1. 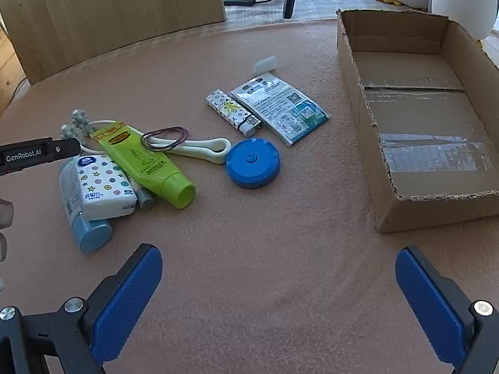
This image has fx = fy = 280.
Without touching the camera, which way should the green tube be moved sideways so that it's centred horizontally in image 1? right
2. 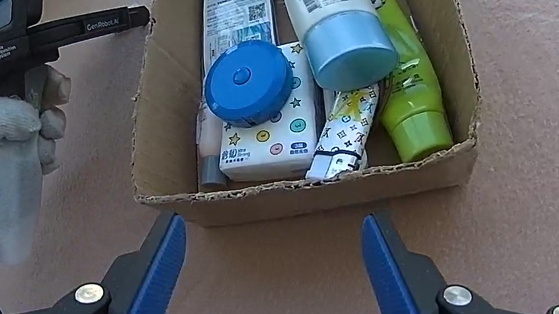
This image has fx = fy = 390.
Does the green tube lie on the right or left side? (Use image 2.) right
